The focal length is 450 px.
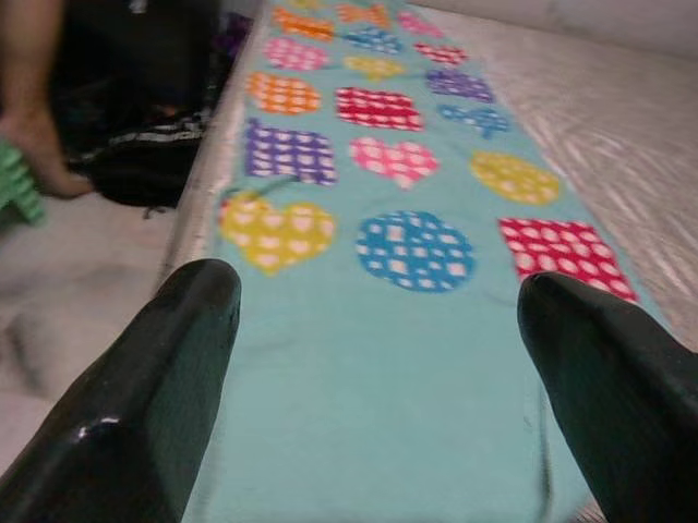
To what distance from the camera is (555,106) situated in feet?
2.864

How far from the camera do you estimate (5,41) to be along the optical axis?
0.805 metres

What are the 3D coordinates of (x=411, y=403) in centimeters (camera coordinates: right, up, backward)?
(4.4, -10.8, -33.4)

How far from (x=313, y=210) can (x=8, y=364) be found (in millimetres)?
646

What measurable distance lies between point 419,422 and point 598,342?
0.900 ft

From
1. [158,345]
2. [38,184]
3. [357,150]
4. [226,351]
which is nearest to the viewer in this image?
[158,345]

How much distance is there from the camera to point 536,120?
79.7 centimetres

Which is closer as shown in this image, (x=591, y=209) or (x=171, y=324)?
(x=171, y=324)

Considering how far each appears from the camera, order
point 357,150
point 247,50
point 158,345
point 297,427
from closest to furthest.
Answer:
point 158,345
point 297,427
point 357,150
point 247,50

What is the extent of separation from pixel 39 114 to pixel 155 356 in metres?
1.054

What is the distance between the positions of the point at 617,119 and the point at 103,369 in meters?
1.036

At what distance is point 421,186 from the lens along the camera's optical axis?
55.7cm

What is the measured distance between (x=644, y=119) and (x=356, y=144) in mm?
678

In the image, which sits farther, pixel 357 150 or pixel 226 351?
pixel 357 150

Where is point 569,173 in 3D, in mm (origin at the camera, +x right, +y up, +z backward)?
(326, 132, -665)

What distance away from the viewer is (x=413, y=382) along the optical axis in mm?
348

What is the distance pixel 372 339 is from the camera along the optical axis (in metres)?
0.372

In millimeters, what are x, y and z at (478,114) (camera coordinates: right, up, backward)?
(213, 252, -756)

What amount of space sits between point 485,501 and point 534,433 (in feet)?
0.232

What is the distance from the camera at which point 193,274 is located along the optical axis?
0.088m

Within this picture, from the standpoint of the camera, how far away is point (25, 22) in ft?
2.632

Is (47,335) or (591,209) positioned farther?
(47,335)

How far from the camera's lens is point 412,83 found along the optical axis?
80.6cm
